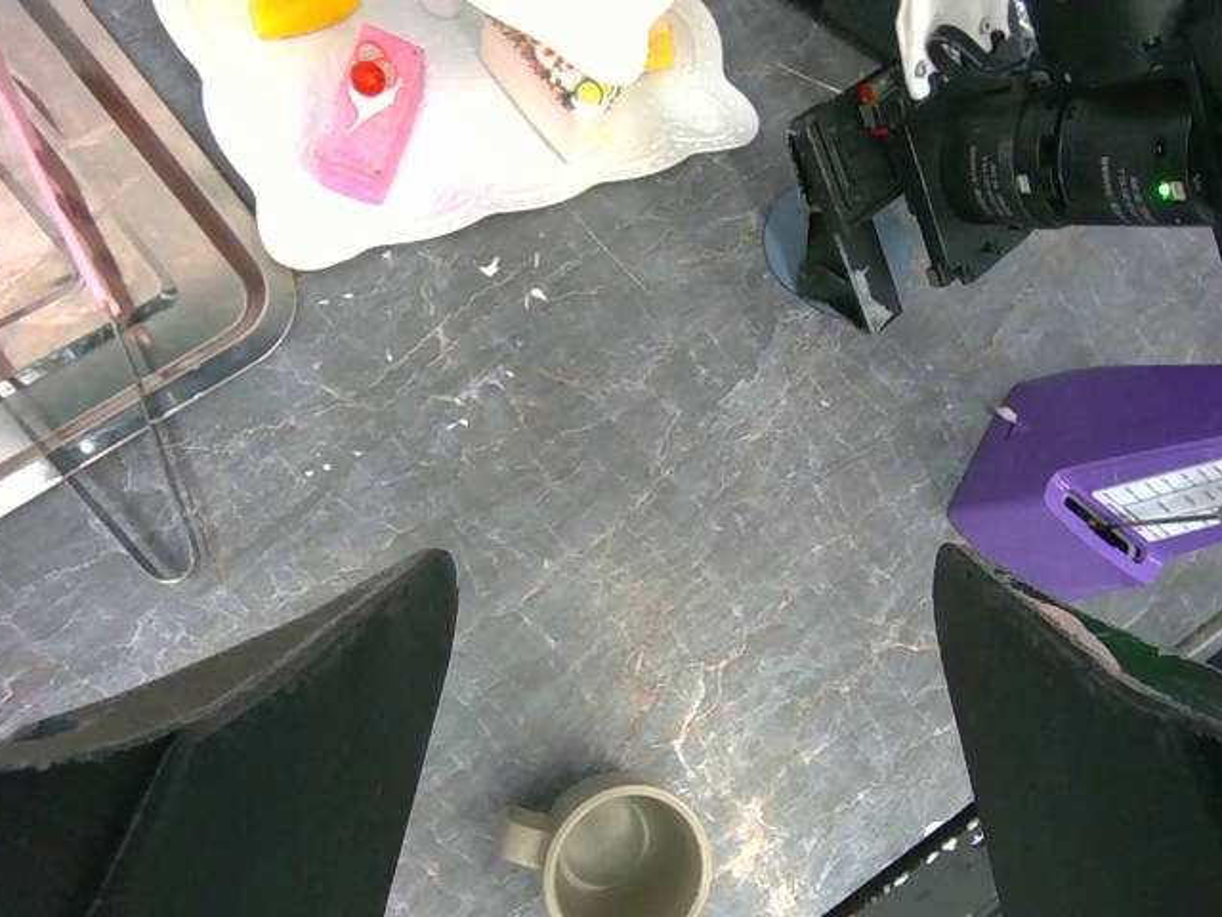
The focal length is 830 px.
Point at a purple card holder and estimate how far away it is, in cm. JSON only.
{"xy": [1200, 469], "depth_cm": 35.5}
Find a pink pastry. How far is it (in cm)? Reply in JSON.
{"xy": [371, 113], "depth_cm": 34.3}
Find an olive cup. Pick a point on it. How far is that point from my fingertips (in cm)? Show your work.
Where the fingertips would meet: at (691, 565), depth ≈ 14.9 cm
Olive cup: at (615, 853), depth ≈ 36.6 cm
Forward = object depth − fingertip depth = 36.6 − 14.9 = 21.7 cm
Right of the fingertips ≈ -3.7 cm
Down from the fingertips ≈ 15.5 cm
Straight-line distance = √(forward² + right² + down²) = √(21.7² + (-3.7)² + 15.5²) = 26.9 cm
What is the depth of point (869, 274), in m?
0.36
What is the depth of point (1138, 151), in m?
0.27
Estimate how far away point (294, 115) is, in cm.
36.7
